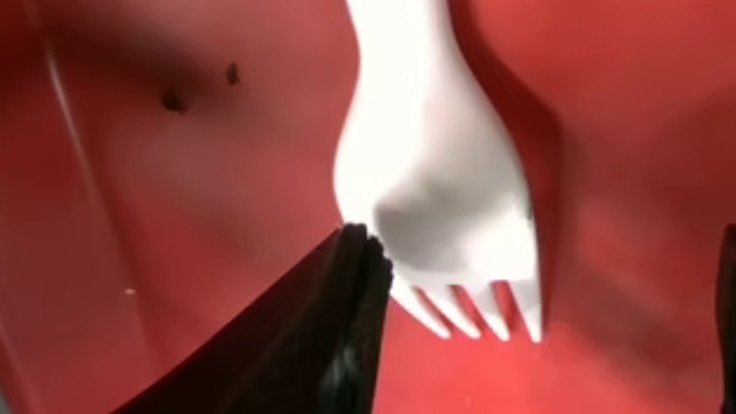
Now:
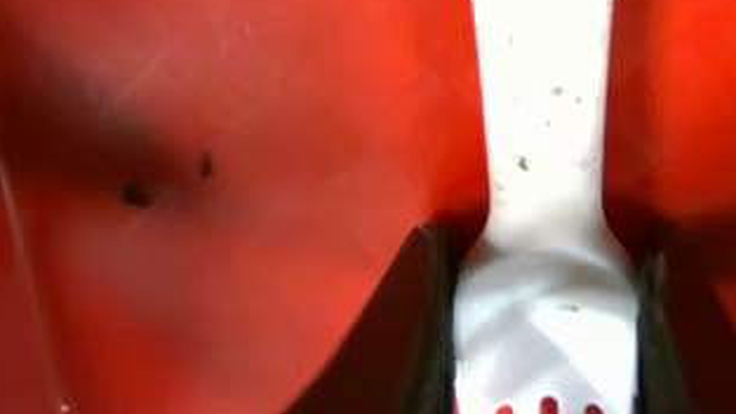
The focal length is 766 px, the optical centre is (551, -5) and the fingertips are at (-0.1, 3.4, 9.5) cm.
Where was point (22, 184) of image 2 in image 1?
[77, 98]
